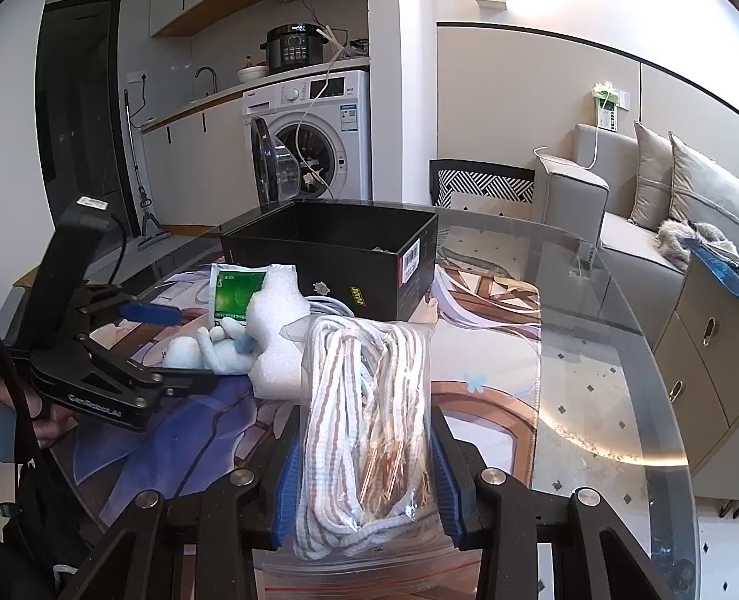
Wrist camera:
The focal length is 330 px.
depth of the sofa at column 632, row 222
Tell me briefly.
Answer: It's about 1.02 m away.
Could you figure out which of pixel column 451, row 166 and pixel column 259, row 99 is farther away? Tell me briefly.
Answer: I think pixel column 451, row 166.
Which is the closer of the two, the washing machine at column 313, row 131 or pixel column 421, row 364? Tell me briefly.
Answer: Pixel column 421, row 364 is nearer.
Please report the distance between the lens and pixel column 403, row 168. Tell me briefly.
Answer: Close to 1.21 m.
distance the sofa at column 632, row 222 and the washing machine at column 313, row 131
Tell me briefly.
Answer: Just about 1.38 m.
